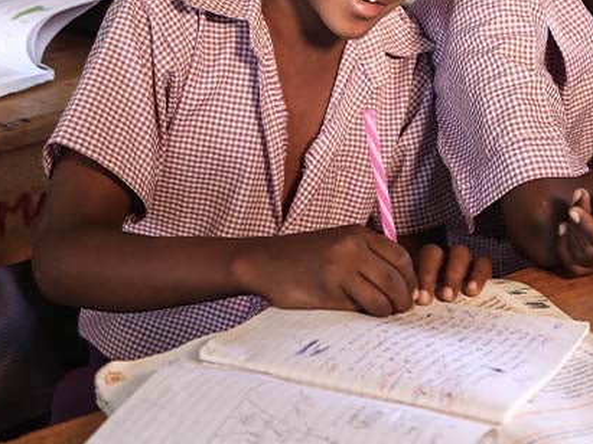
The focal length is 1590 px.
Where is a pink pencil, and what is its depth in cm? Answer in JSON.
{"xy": [378, 173], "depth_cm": 106.0}
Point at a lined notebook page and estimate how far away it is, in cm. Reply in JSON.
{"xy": [409, 355], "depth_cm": 87.8}
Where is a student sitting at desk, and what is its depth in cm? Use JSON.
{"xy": [271, 91], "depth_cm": 113.8}
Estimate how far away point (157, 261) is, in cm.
100.0
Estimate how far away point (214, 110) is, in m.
1.138
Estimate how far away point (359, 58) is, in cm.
119.1
